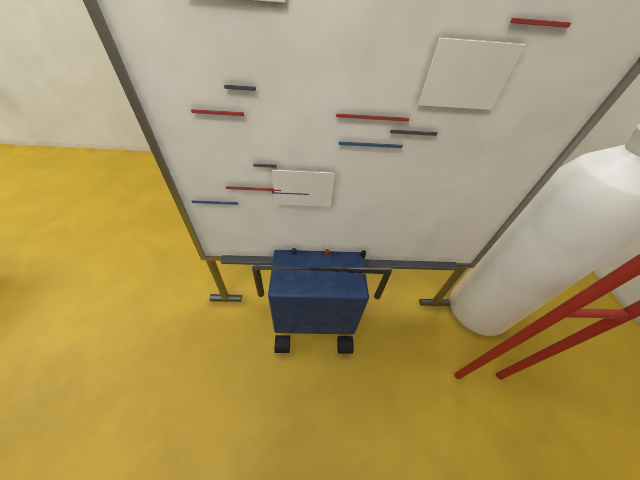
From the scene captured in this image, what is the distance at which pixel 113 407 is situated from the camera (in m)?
1.559

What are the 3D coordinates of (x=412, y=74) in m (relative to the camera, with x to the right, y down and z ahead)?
(0.317, -0.567, 0.889)

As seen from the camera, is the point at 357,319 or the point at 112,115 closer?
the point at 357,319

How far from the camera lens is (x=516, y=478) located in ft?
4.774

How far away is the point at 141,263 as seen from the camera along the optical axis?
7.394ft

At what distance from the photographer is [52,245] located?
7.621 ft

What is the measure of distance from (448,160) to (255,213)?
0.949 m

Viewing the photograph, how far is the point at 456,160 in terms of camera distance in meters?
1.136

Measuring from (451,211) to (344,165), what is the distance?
643 mm

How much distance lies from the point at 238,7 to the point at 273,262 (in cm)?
110.9

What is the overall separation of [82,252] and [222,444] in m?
2.039

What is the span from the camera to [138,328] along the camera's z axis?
1.880m

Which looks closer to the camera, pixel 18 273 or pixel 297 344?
pixel 297 344

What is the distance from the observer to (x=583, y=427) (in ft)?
5.378

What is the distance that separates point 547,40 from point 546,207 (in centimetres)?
79.3

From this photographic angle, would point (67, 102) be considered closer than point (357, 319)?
No

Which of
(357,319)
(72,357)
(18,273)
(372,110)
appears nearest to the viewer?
(372,110)

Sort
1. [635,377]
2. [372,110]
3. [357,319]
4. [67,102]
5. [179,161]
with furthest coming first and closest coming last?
[67,102]
[635,377]
[357,319]
[179,161]
[372,110]

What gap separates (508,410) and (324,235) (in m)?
1.651

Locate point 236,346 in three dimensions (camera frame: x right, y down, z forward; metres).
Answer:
(-0.591, 0.754, 1.839)

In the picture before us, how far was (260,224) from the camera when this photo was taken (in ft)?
4.644

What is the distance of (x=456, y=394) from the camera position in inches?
67.73

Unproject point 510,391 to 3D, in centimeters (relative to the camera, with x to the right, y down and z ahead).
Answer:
(128.6, 102.3, 175.3)
